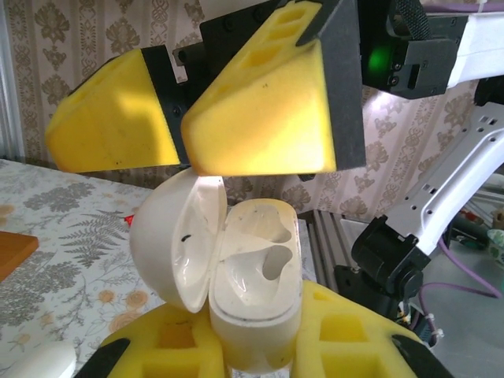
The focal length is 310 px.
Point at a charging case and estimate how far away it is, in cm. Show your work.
Location: (197, 252)
Opposite edges: (159, 186), (299, 324)
Apparent size = √((299 - 159)² + (324 - 186)²) = 197 px
Actual size ≈ 4.3 cm
Depth = focal length × actual size / apparent size = 310 × 4.3 / 197 = 6.8 cm
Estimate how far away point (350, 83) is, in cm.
8.7
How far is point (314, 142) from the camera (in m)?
0.078
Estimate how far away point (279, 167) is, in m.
0.078
